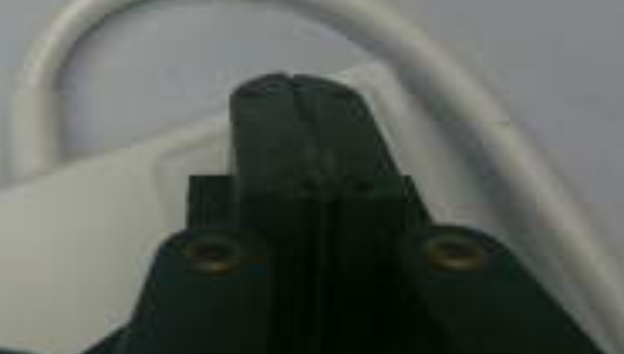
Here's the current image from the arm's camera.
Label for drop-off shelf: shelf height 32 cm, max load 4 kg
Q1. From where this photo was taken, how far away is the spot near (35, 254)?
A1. 4.4 inches

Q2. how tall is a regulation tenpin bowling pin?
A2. A regulation tenpin bowling pin is about 38 cm (15 inches) tall.

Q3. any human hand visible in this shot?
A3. No, no hand visible.

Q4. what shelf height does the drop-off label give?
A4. The label gives a shelf height of 32 cm.

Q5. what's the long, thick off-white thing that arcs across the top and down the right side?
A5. It looks like an off-white cable.

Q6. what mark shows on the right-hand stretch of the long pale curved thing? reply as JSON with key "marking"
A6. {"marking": "small dark speck"}

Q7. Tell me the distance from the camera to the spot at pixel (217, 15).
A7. 5.7 inches

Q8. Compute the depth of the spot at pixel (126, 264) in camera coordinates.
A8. 4.4 inches

